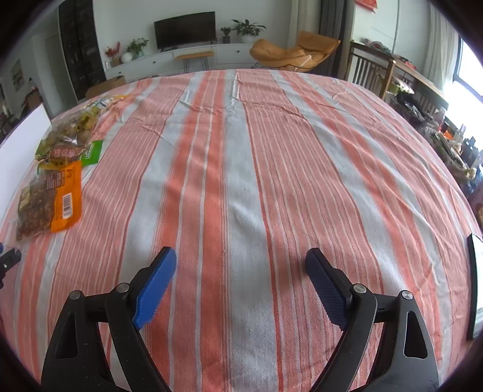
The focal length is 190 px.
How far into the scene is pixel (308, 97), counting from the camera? About 11.7 inches
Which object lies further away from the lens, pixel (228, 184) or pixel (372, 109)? Pixel (372, 109)
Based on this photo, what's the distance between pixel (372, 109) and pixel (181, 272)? About 18.2 inches
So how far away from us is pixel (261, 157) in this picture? About 7.3 inches
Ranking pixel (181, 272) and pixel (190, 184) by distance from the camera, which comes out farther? Pixel (190, 184)
